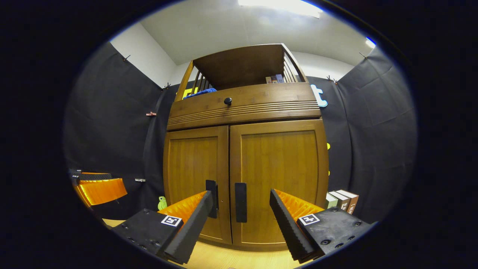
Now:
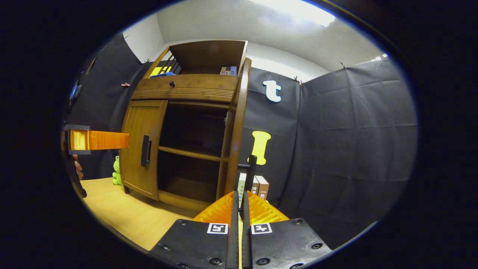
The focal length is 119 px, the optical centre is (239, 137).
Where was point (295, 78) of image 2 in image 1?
[328, 78]
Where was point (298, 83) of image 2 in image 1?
[333, 82]
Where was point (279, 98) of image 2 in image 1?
[325, 102]
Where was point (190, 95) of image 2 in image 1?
[262, 114]
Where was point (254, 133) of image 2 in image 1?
hidden
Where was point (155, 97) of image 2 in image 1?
[207, 123]
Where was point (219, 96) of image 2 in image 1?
[303, 110]
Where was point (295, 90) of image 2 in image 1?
[334, 90]
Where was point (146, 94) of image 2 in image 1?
[189, 120]
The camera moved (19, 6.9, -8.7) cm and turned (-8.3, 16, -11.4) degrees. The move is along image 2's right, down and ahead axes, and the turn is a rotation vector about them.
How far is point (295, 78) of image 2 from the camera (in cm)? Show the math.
In image 1: (328, 78)
Lens distortion: too large to triangulate
Estimated depth ≈ 105.9 cm
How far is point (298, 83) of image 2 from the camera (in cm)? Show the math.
In image 1: (333, 82)
Lens distortion: too large to triangulate
Estimated depth ≈ 104.0 cm
